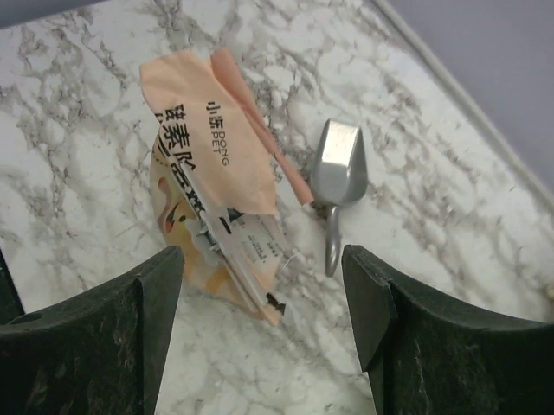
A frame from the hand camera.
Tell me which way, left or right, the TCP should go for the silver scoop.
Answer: Right.
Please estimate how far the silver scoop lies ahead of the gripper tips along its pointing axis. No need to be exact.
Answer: 282 mm.
